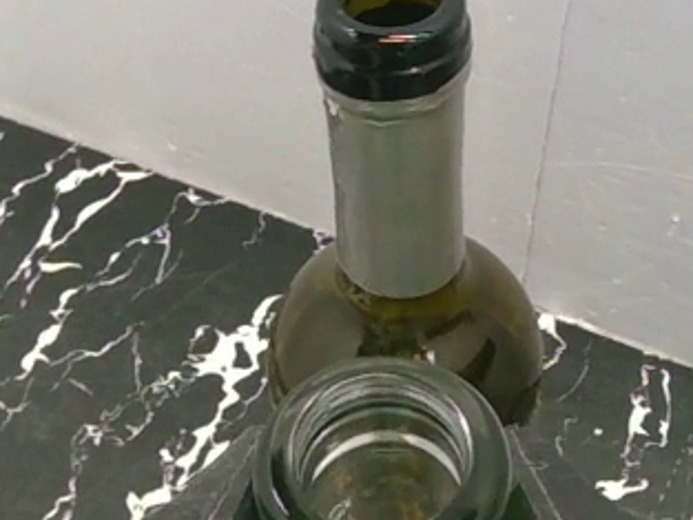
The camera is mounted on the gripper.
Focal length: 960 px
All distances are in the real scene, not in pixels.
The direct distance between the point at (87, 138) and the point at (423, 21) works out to 0.456 meters.
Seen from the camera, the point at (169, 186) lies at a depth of 0.561 meters.
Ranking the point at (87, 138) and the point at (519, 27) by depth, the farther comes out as the point at (87, 138).
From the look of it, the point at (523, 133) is 0.413 meters from the camera.
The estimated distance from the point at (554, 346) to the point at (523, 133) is 0.116 meters.
